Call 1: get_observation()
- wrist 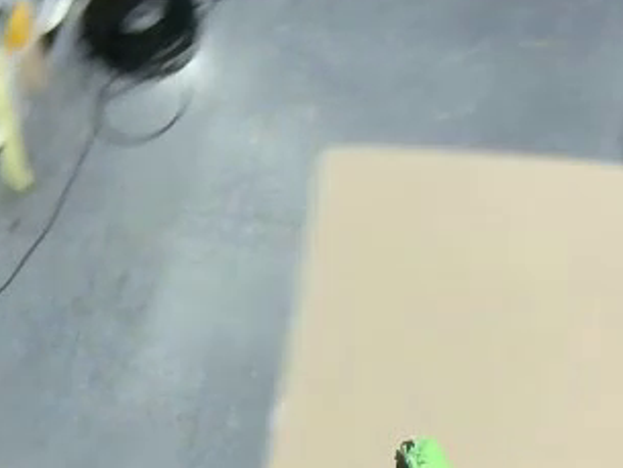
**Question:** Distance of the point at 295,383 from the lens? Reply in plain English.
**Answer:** From the lens, the point at 295,383 is about 49.6 centimetres away.

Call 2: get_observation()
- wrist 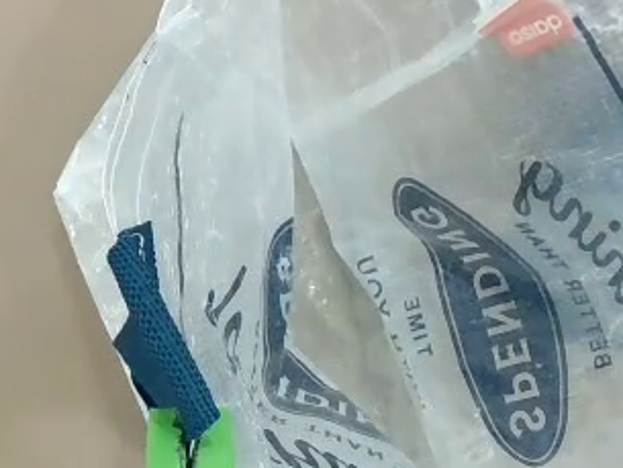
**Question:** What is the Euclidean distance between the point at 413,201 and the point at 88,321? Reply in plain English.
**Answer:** Measured in 3D, the distance from the point at 413,201 to the point at 88,321 is 16.6 centimetres.

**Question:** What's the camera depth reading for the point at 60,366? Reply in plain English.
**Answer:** Seen from the camera, the point at 60,366 lies at a depth of 34.4 centimetres.

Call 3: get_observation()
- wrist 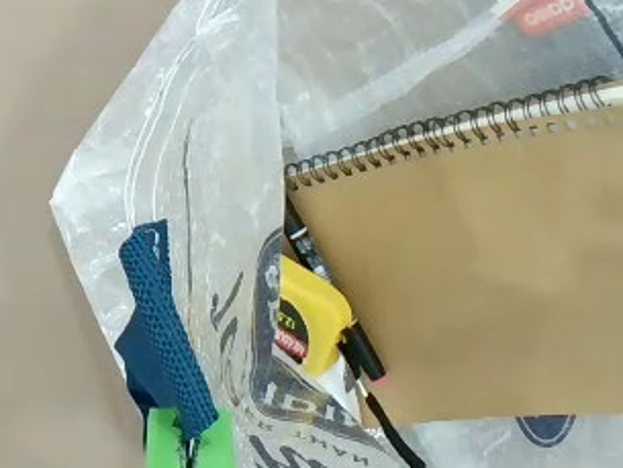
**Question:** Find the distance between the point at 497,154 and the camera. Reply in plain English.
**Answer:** Relative to the camera, the point at 497,154 sits at a depth of 26.8 centimetres.

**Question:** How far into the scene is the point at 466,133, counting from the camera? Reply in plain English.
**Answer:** The camera's distance to the point at 466,133 comes out to 27.2 centimetres.

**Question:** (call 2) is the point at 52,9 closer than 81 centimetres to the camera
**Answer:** yes

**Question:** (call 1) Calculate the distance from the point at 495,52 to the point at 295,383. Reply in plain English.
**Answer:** As the crow flies, the point at 495,52 to the point at 295,383 is 154.8 centimetres.

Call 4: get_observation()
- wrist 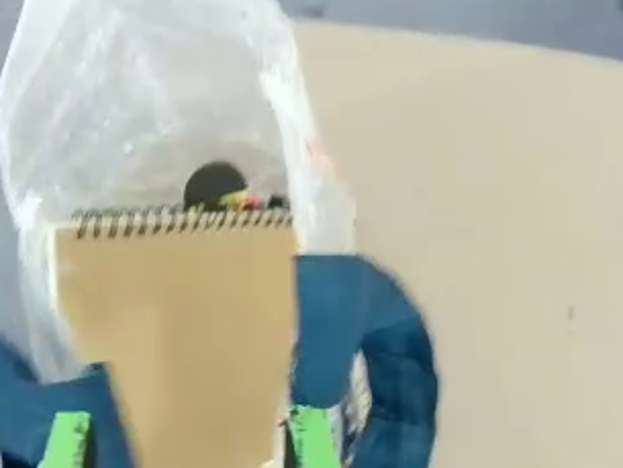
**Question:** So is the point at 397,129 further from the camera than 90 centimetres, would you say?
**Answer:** no

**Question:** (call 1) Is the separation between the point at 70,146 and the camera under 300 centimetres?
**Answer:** yes

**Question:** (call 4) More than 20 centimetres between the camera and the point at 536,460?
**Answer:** yes

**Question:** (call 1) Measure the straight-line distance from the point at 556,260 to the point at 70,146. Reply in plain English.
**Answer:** A string stretched from the point at 556,260 to the point at 70,146 would measure 154.3 centimetres.

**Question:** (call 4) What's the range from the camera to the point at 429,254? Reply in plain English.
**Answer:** In camera coordinates, the point at 429,254 has a depth of 48.3 centimetres.

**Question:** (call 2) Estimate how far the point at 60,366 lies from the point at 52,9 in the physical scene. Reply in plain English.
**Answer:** distance from the point at 52,9 to the point at 60,366 is roughly 18.1 centimetres

